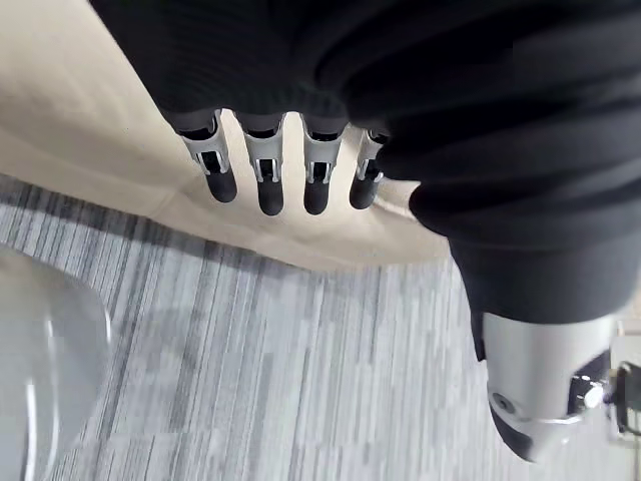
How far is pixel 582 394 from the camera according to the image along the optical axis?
3.44 inches

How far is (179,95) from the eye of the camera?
8.2 cm

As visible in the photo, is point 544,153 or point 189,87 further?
point 189,87

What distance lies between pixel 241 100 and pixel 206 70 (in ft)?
0.040

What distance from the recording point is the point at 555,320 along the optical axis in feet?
0.231

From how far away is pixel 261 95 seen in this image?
0.079 metres

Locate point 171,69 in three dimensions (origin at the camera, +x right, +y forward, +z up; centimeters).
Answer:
(-3.7, 7.1, 4.2)

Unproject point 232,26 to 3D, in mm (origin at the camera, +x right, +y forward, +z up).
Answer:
(-18, 57, 42)

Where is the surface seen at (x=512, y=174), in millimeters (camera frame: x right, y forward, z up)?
(32, 53, 13)

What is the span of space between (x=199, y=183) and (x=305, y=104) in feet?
1.320

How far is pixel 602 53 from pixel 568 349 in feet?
0.219

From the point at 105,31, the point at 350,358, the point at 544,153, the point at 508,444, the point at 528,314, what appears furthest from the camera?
the point at 350,358

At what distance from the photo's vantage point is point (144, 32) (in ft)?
0.200

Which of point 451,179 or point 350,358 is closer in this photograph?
point 451,179

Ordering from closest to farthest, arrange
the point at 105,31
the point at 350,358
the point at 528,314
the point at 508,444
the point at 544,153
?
1. the point at 544,153
2. the point at 528,314
3. the point at 508,444
4. the point at 105,31
5. the point at 350,358

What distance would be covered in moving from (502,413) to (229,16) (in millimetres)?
135

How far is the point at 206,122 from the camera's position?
0.109 metres

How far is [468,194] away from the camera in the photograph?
62 millimetres

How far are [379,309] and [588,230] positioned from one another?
3.283ft

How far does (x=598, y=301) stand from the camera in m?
0.065

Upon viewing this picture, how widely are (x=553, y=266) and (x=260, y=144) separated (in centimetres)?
12.3

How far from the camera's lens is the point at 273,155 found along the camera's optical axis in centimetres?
14.9
